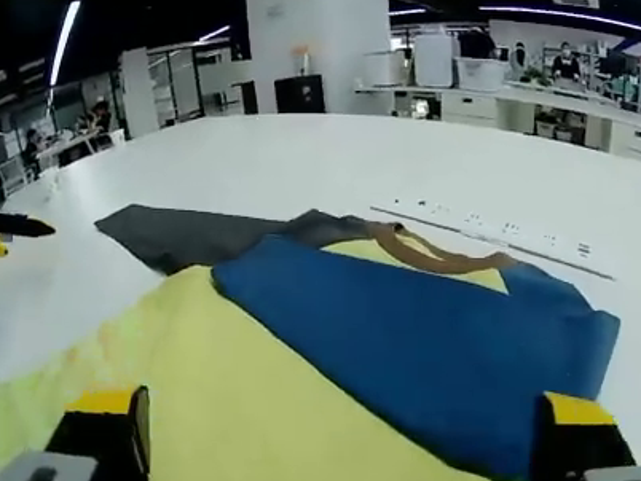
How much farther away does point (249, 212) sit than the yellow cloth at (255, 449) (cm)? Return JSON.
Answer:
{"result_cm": 28.3}
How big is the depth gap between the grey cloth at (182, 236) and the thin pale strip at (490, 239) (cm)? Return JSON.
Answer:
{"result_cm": 7.5}
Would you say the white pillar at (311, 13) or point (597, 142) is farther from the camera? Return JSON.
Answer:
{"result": "point (597, 142)"}
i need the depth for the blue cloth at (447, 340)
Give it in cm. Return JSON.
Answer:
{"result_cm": 19.2}
